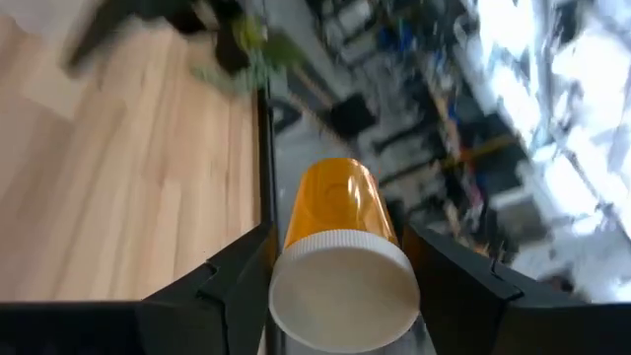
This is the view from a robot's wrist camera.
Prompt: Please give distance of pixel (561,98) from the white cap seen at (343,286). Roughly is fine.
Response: 163 inches

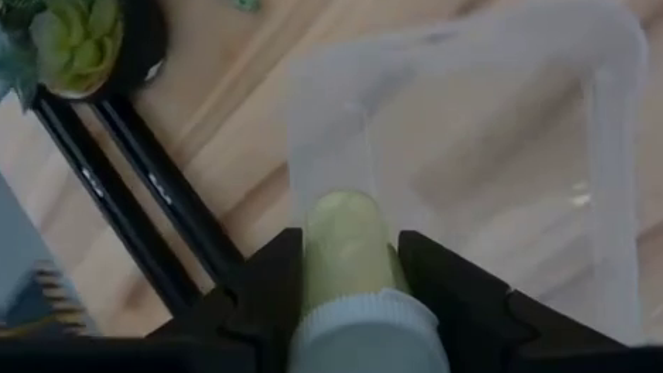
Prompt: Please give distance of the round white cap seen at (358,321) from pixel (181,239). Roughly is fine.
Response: 12 inches

